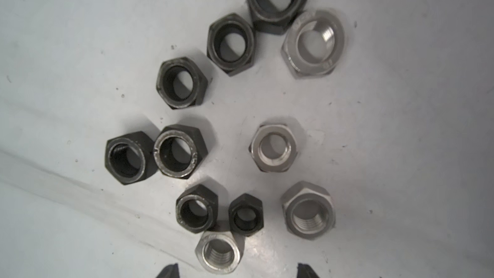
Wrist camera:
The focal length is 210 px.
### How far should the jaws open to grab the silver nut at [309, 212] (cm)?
2.3

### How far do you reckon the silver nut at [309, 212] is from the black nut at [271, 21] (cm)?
8.6

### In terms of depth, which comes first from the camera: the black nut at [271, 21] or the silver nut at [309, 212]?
black nut

